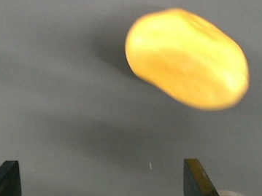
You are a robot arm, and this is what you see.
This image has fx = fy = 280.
- how far is it the spot at (256, 118) to the potato at (187, 60)
- 11.7 cm
- how far is it the spot at (214, 157) to the spot at (24, 17)
- 22.2 cm
- how far is it the spot at (189, 135) to the spot at (226, 51)
- 10.9 cm
- how far is it the spot at (203, 4) to the spot at (184, 59)
- 6.3 cm
- What's the z-distance of the potato at (187, 60) from the camera?
- 19.4 cm
- Please report the distance between the lens and the spot at (214, 157).
- 28.9 cm
- How far into the scene is the spot at (226, 51), counting from the camera?
- 19.4 cm
